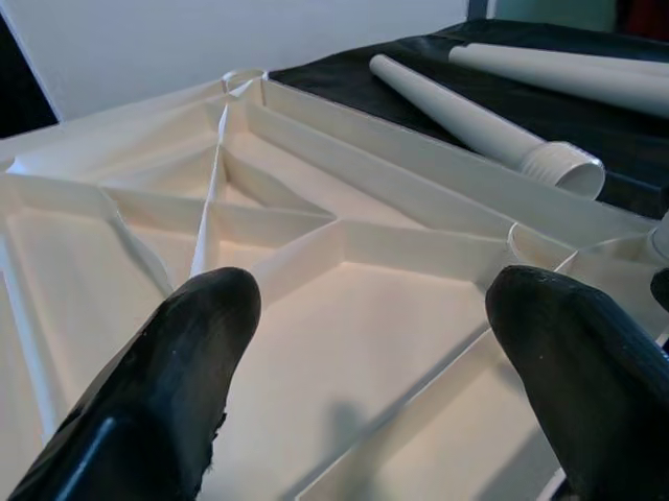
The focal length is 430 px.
Operator: From the camera, how far is the point at column 216, row 423? Answer in a sentence.
Robot: From the lens, the point at column 216, row 423 is about 8.3 centimeters away.
Operator: From the camera, how far is the point at column 248, row 251? Answer in a sentence.
Robot: From the lens, the point at column 248, row 251 is about 25.3 centimeters away.
Operator: From the camera, how far is the point at column 49, row 96? Answer in a sentence.
Robot: From the lens, the point at column 49, row 96 is about 48.0 centimeters away.
Operator: From the camera, how far is the point at column 55, row 34? Answer in a sentence.
Robot: From the lens, the point at column 55, row 34 is about 46.1 centimeters away.
Operator: From the camera, how far is the point at column 388, row 92? Answer in a sentence.
Robot: From the lens, the point at column 388, row 92 is about 51.9 centimeters away.
Operator: From the camera, how far is the point at column 571, row 331? Answer in a sentence.
Robot: From the lens, the point at column 571, row 331 is about 7.2 centimeters away.
Operator: What distance separates the point at column 566, row 255 from the camera? Answer in a sentence.
Robot: From the lens, the point at column 566, row 255 is about 20.6 centimeters away.
Operator: How far would I have to move to get from the point at column 571, row 331 to the point at column 566, row 255 in a straight line? Answer in a sentence.
Robot: The straight-line distance between the point at column 571, row 331 and the point at column 566, row 255 is 15.2 centimeters.
